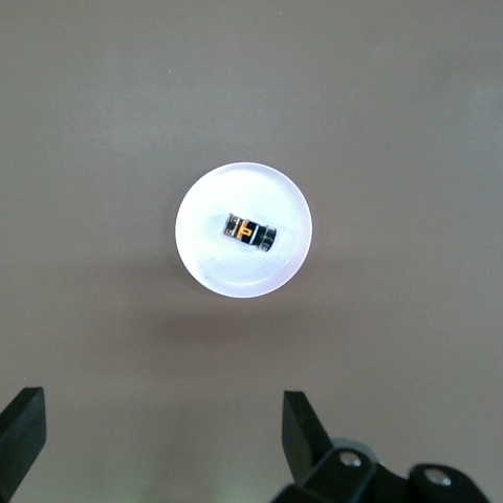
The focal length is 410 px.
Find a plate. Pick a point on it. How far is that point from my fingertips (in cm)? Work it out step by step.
Where the fingertips would meet: pixel (167, 400), depth ≈ 16.4 cm
Plate: pixel (213, 263), depth ≈ 57.1 cm
Forward = object depth − fingertip depth = 57.1 − 16.4 = 40.7 cm
Right of the fingertips ≈ 3.7 cm
Down from the fingertips ≈ -4.5 cm
Distance = √(forward² + right² + down²) = √(40.7² + 3.7² + (-4.5)²) = 41.1 cm
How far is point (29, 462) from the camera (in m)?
0.134
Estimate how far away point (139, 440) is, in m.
0.626
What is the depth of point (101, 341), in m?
0.600
